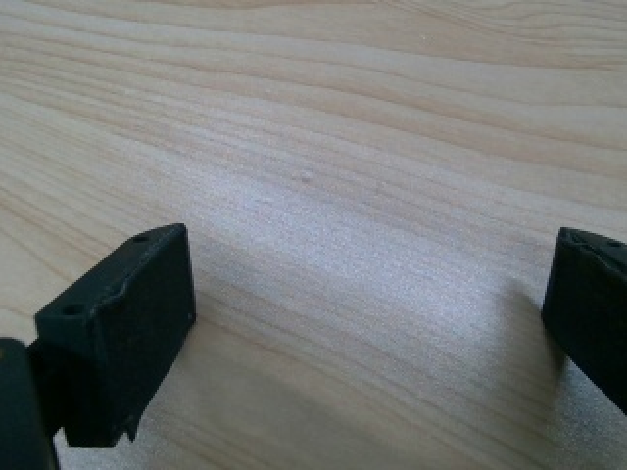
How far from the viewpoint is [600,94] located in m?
0.13

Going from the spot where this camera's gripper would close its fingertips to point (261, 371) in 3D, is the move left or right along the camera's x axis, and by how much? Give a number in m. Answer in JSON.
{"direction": "left", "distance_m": 0.025}

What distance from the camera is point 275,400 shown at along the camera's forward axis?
0.09 metres

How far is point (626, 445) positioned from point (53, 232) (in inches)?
5.61

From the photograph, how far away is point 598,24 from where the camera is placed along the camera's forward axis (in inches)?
5.59

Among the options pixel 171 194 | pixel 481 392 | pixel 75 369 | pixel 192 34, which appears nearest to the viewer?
pixel 75 369

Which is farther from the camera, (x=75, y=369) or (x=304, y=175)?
(x=304, y=175)

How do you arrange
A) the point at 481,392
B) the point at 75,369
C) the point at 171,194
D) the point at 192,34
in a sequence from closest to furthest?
the point at 75,369 < the point at 481,392 < the point at 171,194 < the point at 192,34

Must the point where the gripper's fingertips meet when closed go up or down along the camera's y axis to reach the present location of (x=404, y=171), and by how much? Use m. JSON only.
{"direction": "up", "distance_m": 0.024}

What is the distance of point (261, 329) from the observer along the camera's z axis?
9.9cm

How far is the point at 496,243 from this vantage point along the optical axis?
0.11 metres

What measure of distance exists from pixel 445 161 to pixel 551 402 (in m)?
0.07

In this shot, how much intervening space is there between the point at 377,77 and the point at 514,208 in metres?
0.06

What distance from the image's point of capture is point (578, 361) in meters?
0.08

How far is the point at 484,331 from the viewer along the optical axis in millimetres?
97

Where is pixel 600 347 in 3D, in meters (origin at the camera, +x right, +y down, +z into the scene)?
(0.050, 0.020, 0.072)

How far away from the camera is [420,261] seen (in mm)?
106

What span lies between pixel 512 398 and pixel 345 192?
63 millimetres

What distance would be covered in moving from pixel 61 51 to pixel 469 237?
5.60 inches

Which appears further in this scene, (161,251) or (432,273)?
(432,273)

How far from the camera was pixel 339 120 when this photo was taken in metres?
0.13

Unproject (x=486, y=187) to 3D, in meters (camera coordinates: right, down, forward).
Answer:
(0.047, -0.013, 0.114)

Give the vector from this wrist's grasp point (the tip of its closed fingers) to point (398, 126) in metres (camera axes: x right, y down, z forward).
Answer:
(0.011, -0.038, 0.013)

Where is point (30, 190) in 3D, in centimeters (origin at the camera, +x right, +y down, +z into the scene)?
(-7.7, -1.2, 11.9)

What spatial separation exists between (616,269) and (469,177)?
52mm

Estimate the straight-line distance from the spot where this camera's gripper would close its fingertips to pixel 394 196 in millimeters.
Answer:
19
